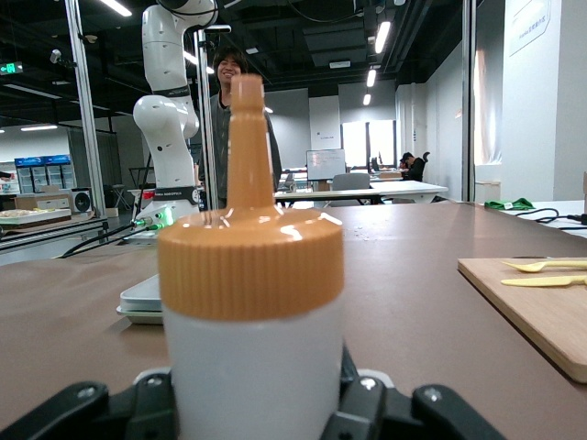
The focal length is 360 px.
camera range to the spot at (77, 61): 168.8 cm
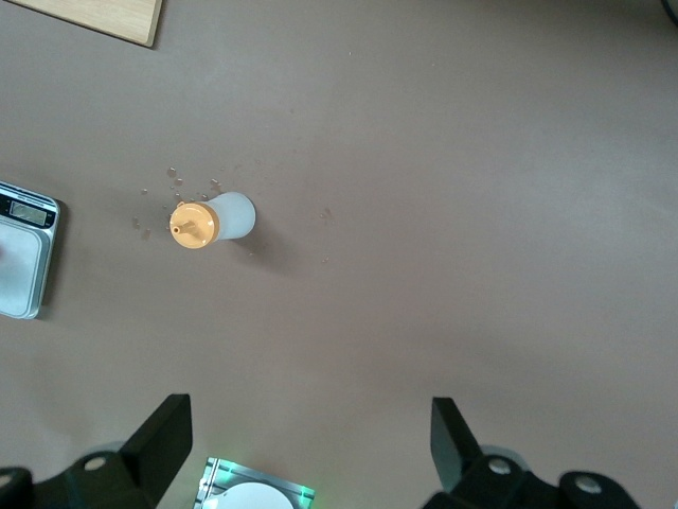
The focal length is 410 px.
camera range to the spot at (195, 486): 72.0 cm
